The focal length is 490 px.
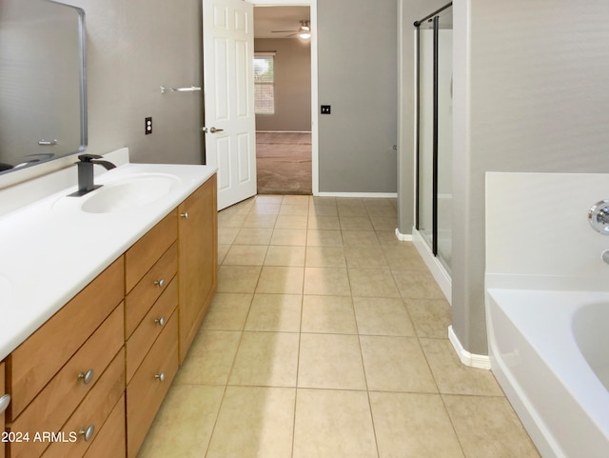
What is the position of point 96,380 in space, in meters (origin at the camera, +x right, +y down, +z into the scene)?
(-0.52, 0.38, 1.22)

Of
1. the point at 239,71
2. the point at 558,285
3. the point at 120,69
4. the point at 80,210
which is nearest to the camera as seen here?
the point at 80,210

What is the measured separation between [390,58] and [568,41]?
3657mm

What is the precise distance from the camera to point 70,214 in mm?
1689

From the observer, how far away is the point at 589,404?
134 cm

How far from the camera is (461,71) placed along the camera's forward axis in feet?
6.81

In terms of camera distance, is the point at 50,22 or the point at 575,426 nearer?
the point at 575,426

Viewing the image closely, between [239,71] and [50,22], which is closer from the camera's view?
[50,22]

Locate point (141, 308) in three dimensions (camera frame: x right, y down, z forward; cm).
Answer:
(-52, 25, 154)

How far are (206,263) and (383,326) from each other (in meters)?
1.00

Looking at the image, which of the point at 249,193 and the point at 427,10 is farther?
the point at 249,193

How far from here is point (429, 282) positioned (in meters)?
3.20

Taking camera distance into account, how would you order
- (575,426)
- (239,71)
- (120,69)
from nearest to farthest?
(575,426) < (120,69) < (239,71)

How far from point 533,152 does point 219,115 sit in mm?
3410

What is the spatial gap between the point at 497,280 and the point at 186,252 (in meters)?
1.35

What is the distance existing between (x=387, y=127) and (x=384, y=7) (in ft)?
4.21

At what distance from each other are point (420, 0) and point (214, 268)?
102 inches

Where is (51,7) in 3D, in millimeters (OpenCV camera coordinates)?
(-1044, -916, 2014)

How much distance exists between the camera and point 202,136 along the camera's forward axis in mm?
4734

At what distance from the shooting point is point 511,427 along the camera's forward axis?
70.9 inches

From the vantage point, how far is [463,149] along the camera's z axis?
209 cm

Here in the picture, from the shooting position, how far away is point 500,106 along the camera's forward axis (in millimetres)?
2012

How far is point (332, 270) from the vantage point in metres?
3.41
